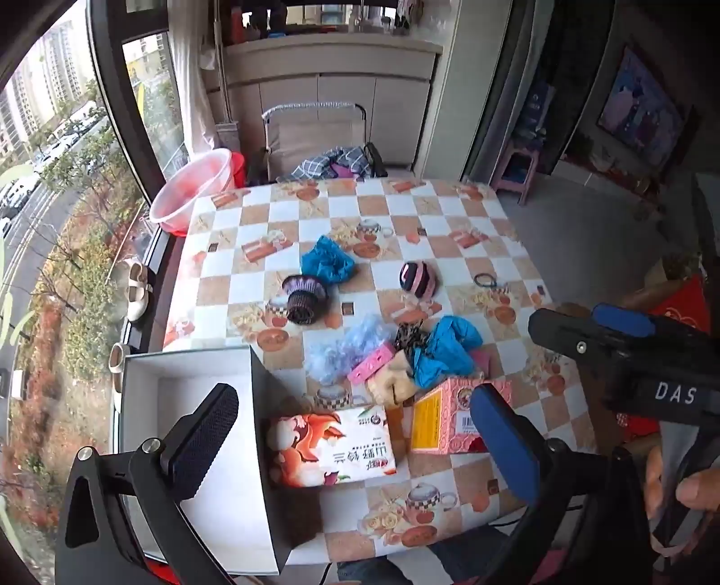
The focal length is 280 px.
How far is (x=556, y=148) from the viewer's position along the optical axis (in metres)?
1.50

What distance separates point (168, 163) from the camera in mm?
1058

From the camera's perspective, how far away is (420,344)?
1.269 ft

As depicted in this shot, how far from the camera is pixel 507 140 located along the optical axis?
3.665 feet

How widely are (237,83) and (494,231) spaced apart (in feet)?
4.28

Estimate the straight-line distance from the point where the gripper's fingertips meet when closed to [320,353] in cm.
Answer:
22.4

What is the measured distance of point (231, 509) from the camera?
27.8cm

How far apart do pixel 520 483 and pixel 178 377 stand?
455mm

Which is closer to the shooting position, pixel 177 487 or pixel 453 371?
pixel 177 487

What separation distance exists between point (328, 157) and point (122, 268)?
129.8 cm

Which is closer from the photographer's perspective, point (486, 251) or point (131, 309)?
point (486, 251)

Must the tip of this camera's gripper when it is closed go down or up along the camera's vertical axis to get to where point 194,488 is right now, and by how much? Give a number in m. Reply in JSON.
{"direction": "down", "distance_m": 0.028}

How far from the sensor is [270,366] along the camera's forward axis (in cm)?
39.4

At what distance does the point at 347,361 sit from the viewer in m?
0.37

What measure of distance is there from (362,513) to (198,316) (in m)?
0.41

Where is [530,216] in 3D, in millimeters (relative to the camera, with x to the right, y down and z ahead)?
(1140, -585, 1440)

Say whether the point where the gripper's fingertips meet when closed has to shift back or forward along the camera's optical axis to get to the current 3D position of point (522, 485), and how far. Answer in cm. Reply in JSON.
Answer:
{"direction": "back", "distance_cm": 6.9}

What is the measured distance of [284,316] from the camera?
0.44m

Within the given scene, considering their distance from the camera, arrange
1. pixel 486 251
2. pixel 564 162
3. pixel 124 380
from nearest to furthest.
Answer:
1. pixel 124 380
2. pixel 486 251
3. pixel 564 162

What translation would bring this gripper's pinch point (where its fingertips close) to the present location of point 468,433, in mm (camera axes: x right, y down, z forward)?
(102, 77, 82)

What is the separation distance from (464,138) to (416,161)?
0.35 m

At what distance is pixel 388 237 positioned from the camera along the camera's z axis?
52.5 cm

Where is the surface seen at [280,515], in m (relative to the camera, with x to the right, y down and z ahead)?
(-0.091, 0.260, 0.264)

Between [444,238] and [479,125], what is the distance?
117.8 centimetres

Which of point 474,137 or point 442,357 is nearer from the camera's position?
point 442,357

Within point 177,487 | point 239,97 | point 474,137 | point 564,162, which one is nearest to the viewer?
point 177,487

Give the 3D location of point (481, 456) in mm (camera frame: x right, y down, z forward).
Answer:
(185, 216, 327)
